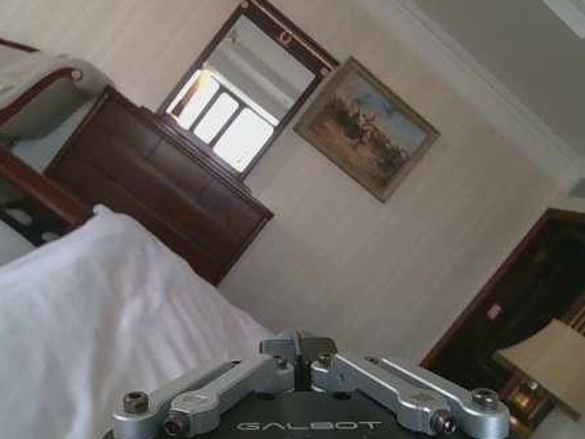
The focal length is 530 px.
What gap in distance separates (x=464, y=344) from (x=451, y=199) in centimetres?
100.1

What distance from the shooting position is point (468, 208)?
3722 millimetres

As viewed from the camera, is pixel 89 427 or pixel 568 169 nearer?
pixel 89 427

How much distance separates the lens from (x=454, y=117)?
3635 millimetres

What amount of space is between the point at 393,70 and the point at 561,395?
2.194 metres

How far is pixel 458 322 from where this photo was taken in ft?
12.176

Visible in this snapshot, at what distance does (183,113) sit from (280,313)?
1485 mm

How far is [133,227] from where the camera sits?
1432mm

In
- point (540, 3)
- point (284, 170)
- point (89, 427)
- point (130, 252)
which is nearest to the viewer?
point (89, 427)

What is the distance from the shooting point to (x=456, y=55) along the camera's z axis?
3554 millimetres

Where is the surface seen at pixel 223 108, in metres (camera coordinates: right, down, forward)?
(-0.444, -0.715, 3.358)

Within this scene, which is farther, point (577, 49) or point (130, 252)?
point (577, 49)

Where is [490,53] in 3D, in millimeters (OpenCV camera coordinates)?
(1240, -1042, 3365)

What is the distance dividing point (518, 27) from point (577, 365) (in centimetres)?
178.6

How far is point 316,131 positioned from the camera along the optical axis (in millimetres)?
3488

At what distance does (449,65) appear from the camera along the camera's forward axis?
141.09 inches

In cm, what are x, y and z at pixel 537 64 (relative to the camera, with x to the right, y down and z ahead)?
(142.2, -90.1, 311.7)

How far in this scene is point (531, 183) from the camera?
3773 mm

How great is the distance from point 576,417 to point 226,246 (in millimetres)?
1919

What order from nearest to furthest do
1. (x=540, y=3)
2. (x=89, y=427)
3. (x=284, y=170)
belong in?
(x=89, y=427) < (x=540, y=3) < (x=284, y=170)

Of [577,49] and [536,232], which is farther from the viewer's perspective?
[536,232]

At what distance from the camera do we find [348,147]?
11.596 feet

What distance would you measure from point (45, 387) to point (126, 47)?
310.1 cm
